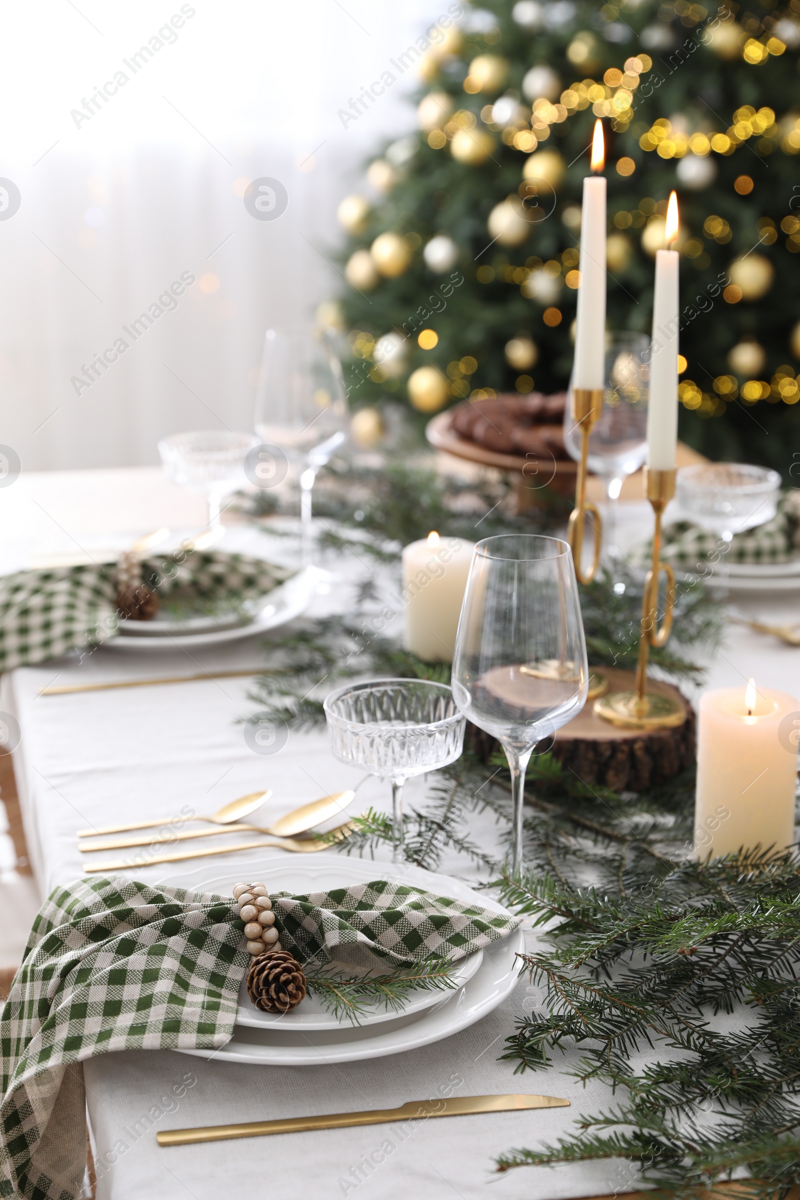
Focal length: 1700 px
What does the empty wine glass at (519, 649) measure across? The physical width of the empty wine glass at (519, 649) comes out to 3.2 inches.
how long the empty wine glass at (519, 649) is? The maximum extent of the empty wine glass at (519, 649) is roughly 8.4 inches.
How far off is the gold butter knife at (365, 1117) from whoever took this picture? From the lens, the gold butter knife at (365, 1117) is about 37.4 inches away.
